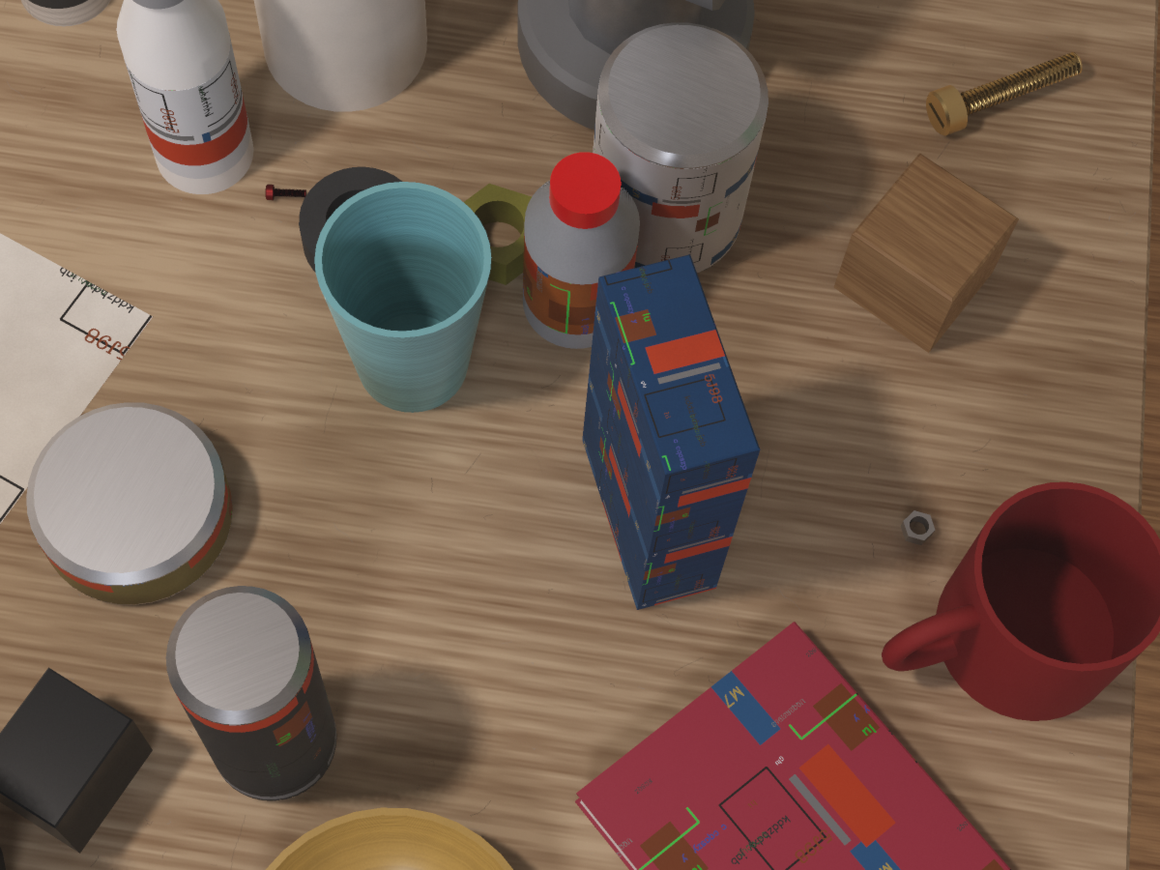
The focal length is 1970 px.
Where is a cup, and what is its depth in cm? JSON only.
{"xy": [405, 285], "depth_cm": 90.1}
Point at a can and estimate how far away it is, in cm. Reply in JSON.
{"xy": [682, 136], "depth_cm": 84.2}
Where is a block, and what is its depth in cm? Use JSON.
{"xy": [68, 759], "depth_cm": 78.6}
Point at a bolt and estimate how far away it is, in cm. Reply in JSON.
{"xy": [283, 192], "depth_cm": 94.4}
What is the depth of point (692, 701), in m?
0.858
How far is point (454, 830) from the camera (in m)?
0.803
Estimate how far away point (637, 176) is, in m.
0.858
